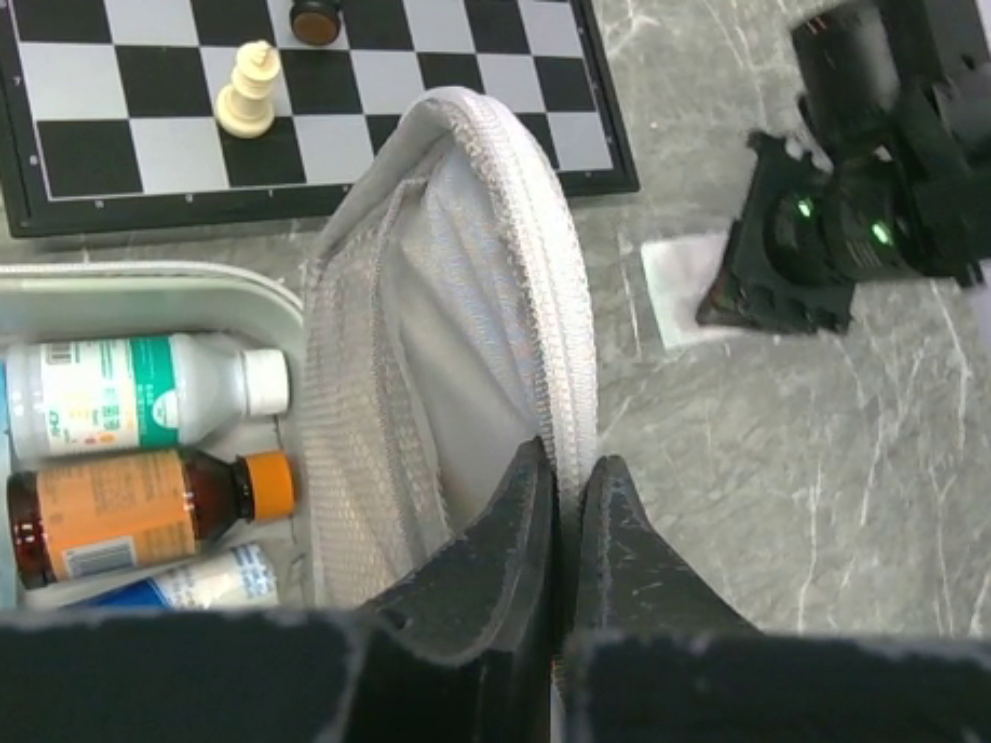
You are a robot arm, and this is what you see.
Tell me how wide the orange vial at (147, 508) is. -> 4.3 cm
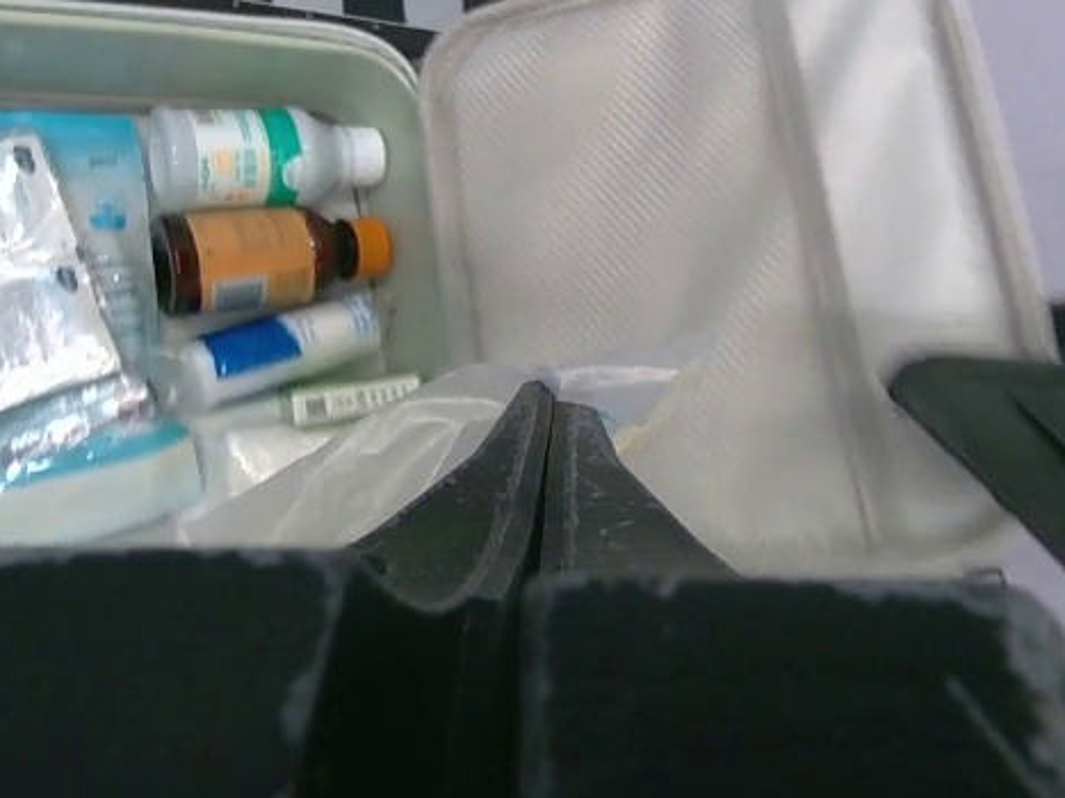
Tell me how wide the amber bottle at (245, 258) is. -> 4.3 cm
